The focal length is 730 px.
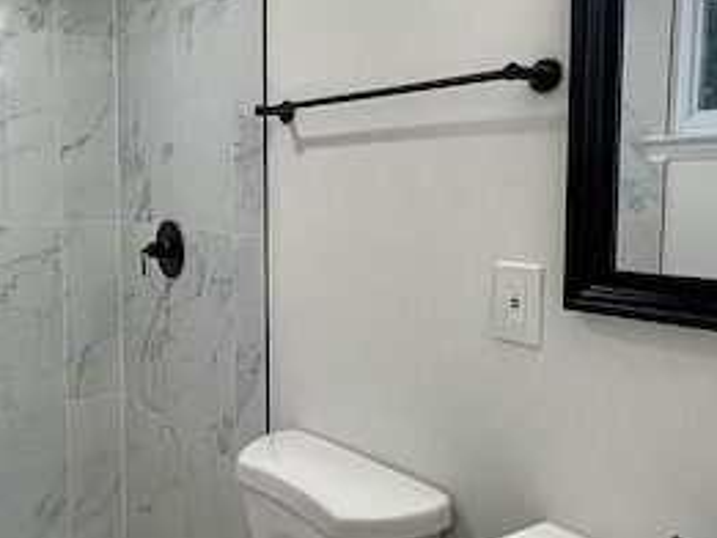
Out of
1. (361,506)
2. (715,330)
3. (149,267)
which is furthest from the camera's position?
(149,267)

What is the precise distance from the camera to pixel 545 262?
1176 millimetres

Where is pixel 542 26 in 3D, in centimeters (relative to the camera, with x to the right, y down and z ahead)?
(25, -36, 115)

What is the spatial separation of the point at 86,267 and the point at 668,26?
1.79m

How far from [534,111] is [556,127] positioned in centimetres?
4

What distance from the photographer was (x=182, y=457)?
81.8 inches

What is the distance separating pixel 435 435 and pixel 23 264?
1.43 meters

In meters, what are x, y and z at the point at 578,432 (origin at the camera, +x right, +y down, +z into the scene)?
(0.30, 0.24, 1.17)

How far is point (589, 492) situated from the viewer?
1163 mm

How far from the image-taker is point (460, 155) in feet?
4.19

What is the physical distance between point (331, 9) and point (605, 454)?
0.94m

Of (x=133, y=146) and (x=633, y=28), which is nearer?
(x=633, y=28)

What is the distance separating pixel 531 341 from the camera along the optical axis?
1199 millimetres

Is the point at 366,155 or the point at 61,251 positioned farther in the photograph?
the point at 61,251

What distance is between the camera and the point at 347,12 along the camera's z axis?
56.7 inches

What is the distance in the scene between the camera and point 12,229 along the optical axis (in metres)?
2.07

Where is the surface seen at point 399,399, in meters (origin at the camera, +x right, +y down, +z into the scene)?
(0.06, 0.24, 1.41)

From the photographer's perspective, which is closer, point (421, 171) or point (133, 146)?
point (421, 171)

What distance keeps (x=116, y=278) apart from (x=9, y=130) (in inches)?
23.6

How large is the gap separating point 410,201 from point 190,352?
931 millimetres

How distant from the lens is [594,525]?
116cm

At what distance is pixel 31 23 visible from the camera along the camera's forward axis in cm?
204

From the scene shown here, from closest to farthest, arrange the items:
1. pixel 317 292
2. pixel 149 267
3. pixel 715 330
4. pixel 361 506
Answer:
pixel 715 330 < pixel 361 506 < pixel 317 292 < pixel 149 267
